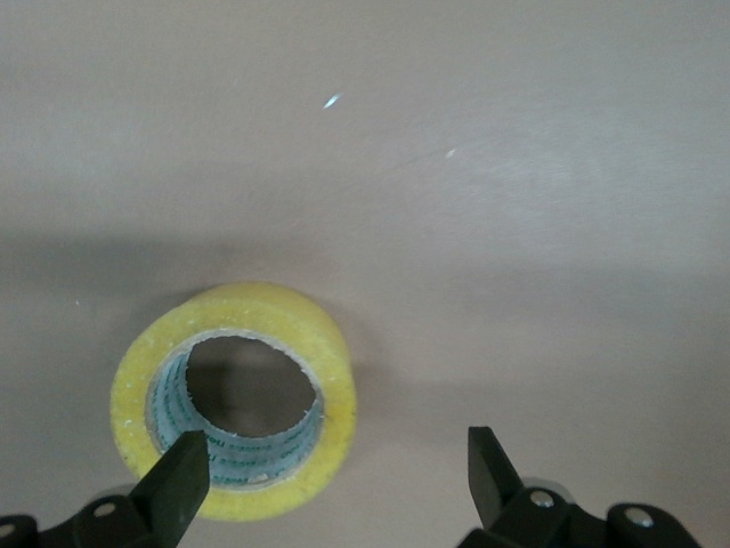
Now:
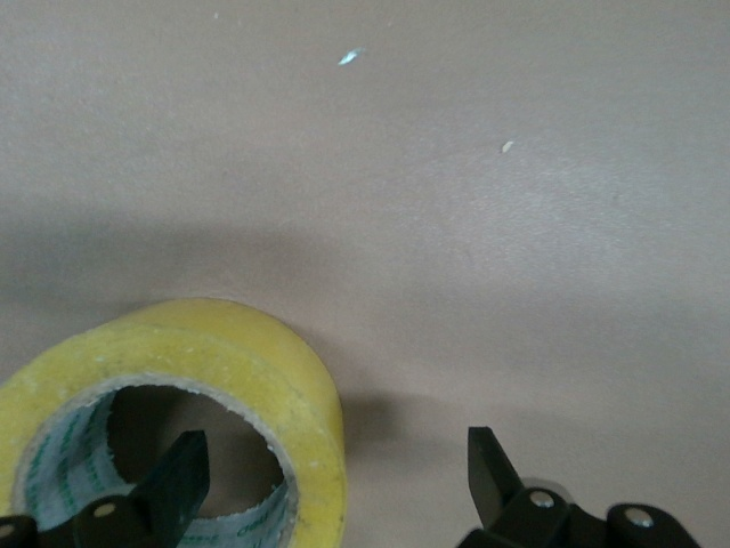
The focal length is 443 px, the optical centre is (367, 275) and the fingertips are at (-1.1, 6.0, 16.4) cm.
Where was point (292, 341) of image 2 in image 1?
[310, 305]
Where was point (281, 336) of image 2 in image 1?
[302, 301]
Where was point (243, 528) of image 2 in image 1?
[287, 438]
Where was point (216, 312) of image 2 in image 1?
[257, 287]
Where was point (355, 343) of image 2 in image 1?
[354, 303]
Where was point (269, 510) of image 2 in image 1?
[305, 425]
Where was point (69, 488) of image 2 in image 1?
[171, 414]
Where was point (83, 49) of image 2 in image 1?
[145, 115]
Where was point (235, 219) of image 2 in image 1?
[261, 224]
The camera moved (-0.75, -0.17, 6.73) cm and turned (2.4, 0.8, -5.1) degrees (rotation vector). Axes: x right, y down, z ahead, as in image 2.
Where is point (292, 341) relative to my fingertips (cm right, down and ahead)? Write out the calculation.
Same point in image 1: (310, 305)
Lens distortion: small
Without the rotation = (310, 305) rotated by (-2.4, -0.8, 5.1) degrees = (300, 318)
Shift in y = 318 − 341 = -23 px
Pixels from centre = 318 − 275 = 43 px
Depth = (focal length × move down − pixels from centre × move ahead) ÷ shift = (443 × (-0.17) − 43 × 6.73) ÷ (-23) = (-75.31 − 289.39) ÷ (-23) = -364.7 ÷ (-23) = 15.9 cm
Right of the camera = (x − centre x) × depth ÷ focal length = (292 − 367) × 15.9 ÷ 443 = -2.7 cm
Down from the camera = (y − centre y) × depth ÷ focal length = (341 − 275) × 15.9 ÷ 443 = 2.4 cm
From the fingertips = (right, down, depth) − fingertips = (-2.7, 2.4, 15.9) − (-1.1, 6.0, 16.4) = (-1.6, -3.6, -0.5) cm
If I closed now, would that point be between the fingertips? no
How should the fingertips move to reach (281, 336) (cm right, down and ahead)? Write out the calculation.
Same point in image 1: (302, 301)
Lens distortion: small
Without the rotation = (302, 301) rotated by (-2.4, -0.8, 5.1) degrees = (293, 314)
Shift in y = 314 − 336 = -22 px
Pixels from centre = 314 − 275 = 39 px
Depth = (focal length × move down − pixels from centre × move ahead) ÷ shift = (443 × (-0.17) − 39 × 6.73) ÷ (-22) = (-75.31 − 262.47) ÷ (-22) = -337.78 ÷ (-22) = 15.4 cm
Right of the camera = (x − centre x) × depth ÷ focal length = (281 − 367) × 15.4 ÷ 443 = -3.0 cm
Down from the camera = (y − centre y) × depth ÷ focal length = (336 − 275) × 15.4 ÷ 443 = 2.1 cm
From the fingertips = (right, down, depth) − fingertips = (-3.0, 2.1, 15.4) − (-1.1, 6.0, 16.4) = (-1.9, -3.9, -1.0) cm
If I closed now, would that point be between the fingertips? no
